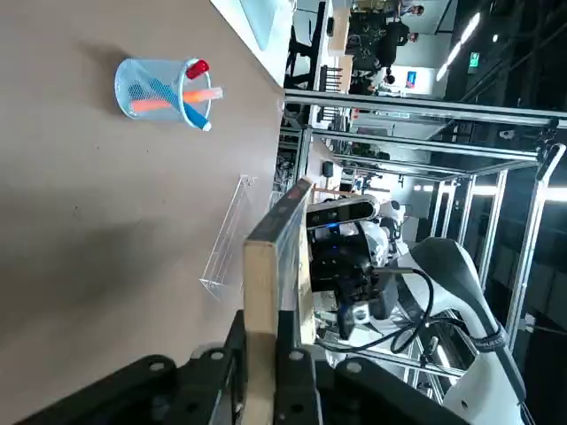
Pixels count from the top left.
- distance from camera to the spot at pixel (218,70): 72.6 centimetres
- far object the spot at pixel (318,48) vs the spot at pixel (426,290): the spot at pixel (318,48)
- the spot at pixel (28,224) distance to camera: 36.5 centimetres
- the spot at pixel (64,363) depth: 44.2 centimetres
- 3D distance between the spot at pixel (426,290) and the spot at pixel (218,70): 59.1 centimetres
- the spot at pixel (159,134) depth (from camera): 56.3 centimetres
